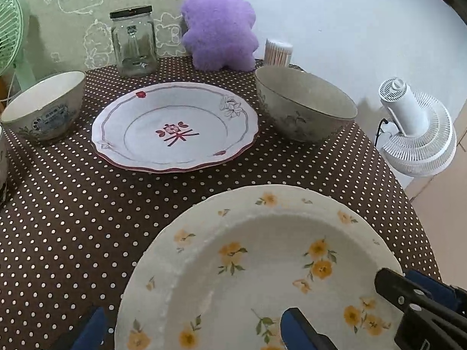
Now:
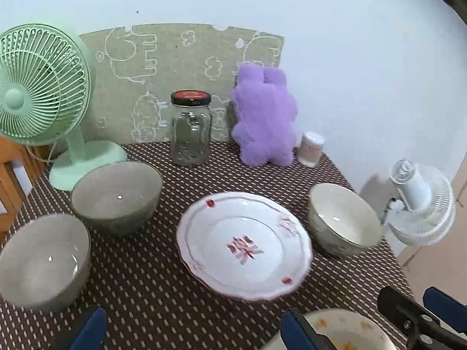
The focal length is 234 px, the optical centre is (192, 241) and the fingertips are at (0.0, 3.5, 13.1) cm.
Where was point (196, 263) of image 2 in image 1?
[106, 143]
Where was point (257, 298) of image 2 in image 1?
[169, 170]
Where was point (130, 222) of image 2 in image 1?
[48, 117]
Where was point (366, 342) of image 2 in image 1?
[350, 244]
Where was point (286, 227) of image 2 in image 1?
[230, 109]
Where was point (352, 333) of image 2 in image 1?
[327, 225]
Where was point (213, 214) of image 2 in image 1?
[143, 105]
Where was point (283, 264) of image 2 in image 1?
[221, 142]
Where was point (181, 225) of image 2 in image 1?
[100, 115]
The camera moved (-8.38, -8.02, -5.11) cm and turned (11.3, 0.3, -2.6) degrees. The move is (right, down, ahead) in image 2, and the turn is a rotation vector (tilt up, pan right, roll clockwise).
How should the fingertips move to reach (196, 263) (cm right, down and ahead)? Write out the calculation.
In image 1: (106, 143)
Lens distortion: too large to triangulate
Depth by eye ≈ 26.3 cm
Right of the camera = (x - centre x) * depth / focal length = (196 - 192) * 26.3 / 234 = 0.4 cm
Down from the camera = (y - centre y) * depth / focal length = (263 - 241) * 26.3 / 234 = 2.5 cm
From the fingertips = (right, down, depth) - fingertips = (0.4, 2.5, 26.3) - (0.0, 3.5, 13.1) = (0.4, -1.0, 13.2) cm
Is that point where the fingertips would close? no
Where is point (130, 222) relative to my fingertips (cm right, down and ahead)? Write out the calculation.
In image 1: (48, 117)
Lens distortion: too large to triangulate
Depth by eye ≈ 26.3 cm
Right of the camera = (x - centre x) * depth / focal length = (130 - 192) * 26.3 / 234 = -7.0 cm
Down from the camera = (y - centre y) * depth / focal length = (222 - 241) * 26.3 / 234 = -2.1 cm
From the fingertips = (right, down, depth) - fingertips = (-7.0, -2.1, 26.3) - (0.0, 3.5, 13.1) = (-7.0, -5.6, 13.2) cm
Is that point where the fingertips would close? no
